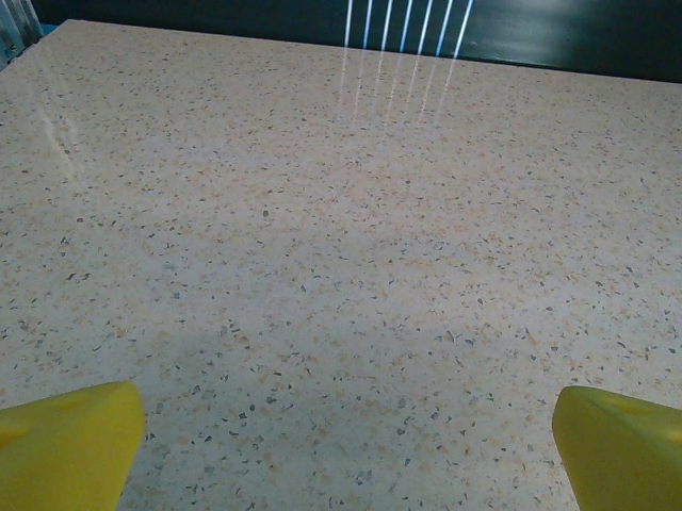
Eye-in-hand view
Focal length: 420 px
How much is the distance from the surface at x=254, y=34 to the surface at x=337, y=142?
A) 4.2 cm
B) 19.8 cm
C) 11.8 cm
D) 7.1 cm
B) 19.8 cm

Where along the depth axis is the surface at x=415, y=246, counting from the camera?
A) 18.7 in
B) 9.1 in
B) 9.1 in

